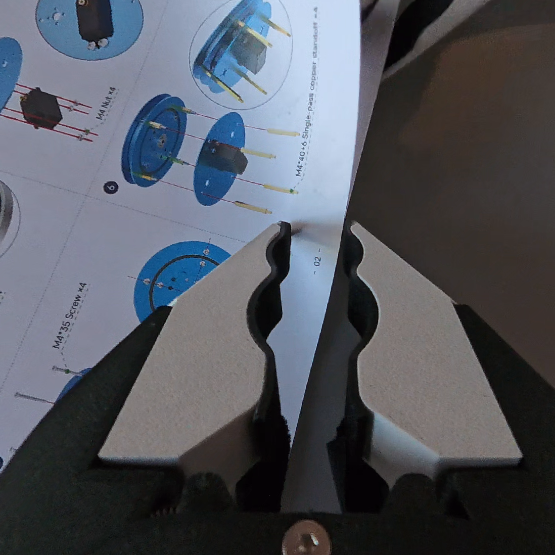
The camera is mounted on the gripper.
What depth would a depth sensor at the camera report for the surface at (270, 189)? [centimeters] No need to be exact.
16 cm
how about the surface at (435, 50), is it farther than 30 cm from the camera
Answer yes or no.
no
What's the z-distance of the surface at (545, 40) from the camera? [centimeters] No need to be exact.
18 cm
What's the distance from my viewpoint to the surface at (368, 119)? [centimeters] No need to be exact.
16 cm
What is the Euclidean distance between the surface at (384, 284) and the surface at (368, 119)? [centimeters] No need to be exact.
9 cm
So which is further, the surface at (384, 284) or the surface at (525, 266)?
the surface at (525, 266)
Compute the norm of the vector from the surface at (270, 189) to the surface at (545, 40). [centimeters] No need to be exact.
16 cm
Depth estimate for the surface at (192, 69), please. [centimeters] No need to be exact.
17 cm
